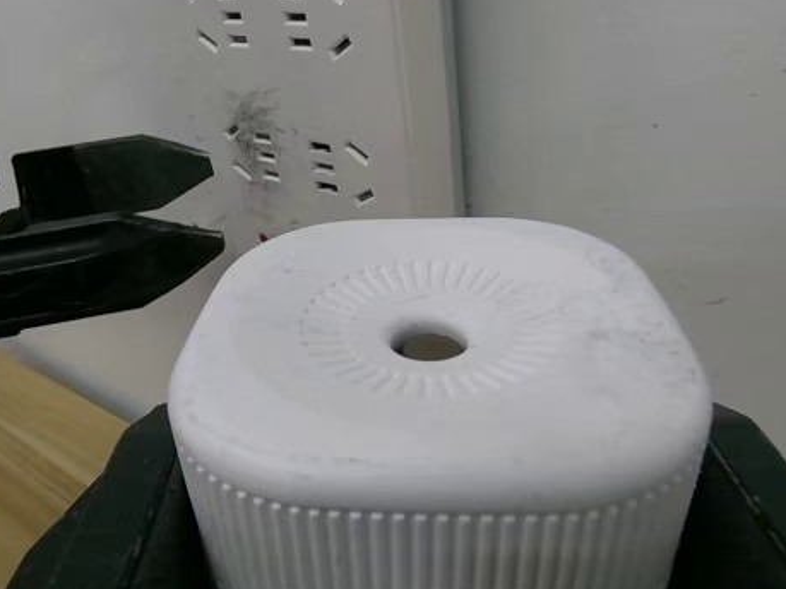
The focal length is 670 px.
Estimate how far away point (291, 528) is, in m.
0.061
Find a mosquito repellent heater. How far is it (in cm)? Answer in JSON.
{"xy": [440, 456], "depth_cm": 5.9}
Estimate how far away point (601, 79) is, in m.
0.184
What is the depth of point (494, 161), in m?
0.211
